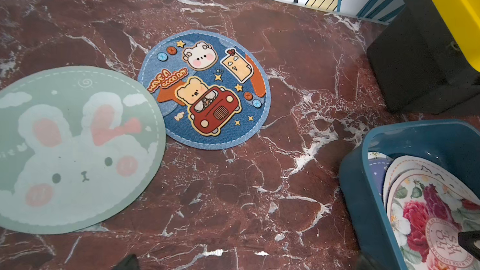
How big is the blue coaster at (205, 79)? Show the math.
True span ≈ 18.1 cm
Edges: (178, 33), (238, 144)
Apparent span = sqrt((238 - 178)^2 + (144 - 33)^2) = 126 px
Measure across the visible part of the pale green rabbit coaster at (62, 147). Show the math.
True span ≈ 17.4 cm
Edges: (32, 75), (90, 225)
Apparent span = sqrt((90 - 32)^2 + (225 - 75)^2) = 161 px
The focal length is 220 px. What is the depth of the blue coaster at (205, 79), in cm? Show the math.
Distance from the camera = focal length * true span / apparent span = 220 * 18.1 / 126 = 31.6 cm
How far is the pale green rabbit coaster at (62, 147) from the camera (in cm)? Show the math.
Distance from the camera = focal length * true span / apparent span = 220 * 17.4 / 161 = 23.8 cm
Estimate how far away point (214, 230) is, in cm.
24.0
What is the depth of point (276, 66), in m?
0.36
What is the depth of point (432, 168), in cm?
34.8
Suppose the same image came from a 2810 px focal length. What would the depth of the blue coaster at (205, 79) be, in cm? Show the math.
Distance from the camera = focal length * true span / apparent span = 2810 * 18.1 / 126 = 403.7 cm
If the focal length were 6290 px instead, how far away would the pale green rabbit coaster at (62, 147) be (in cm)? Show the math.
Distance from the camera = focal length * true span / apparent span = 6290 * 17.4 / 161 = 679.8 cm
